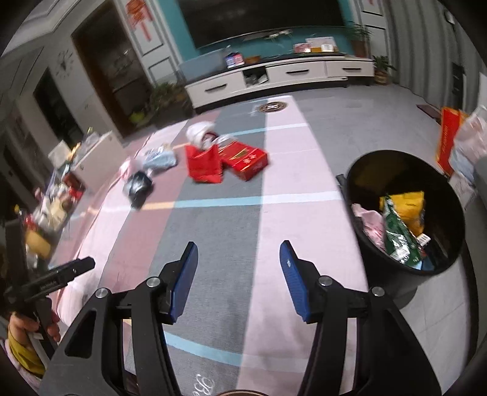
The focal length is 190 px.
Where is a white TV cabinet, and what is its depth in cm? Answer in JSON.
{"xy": [274, 78], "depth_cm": 151.6}
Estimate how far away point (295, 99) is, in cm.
146.8
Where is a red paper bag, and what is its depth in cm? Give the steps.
Pixel: (202, 164)
Edges: (203, 150), (203, 182)
Size in the image = 182 − 150 = 32 px
Actual size ≈ 5.6 cm
Distance = focal length × actual size / size in the image = 190 × 5.6 / 32 = 33.2 cm
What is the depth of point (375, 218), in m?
0.268
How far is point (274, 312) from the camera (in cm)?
15.8
